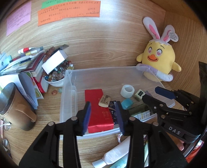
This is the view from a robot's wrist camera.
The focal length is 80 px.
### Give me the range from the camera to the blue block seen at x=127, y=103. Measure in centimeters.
17.9 cm.

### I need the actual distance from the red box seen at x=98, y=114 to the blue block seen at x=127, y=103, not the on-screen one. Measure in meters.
0.073 m.

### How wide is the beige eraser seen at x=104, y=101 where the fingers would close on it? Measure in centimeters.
2.5 cm.

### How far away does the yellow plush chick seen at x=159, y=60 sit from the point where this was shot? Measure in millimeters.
225 mm.

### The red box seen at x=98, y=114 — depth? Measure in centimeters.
16.8 cm.

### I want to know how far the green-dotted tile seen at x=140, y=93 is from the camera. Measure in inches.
9.0 in.

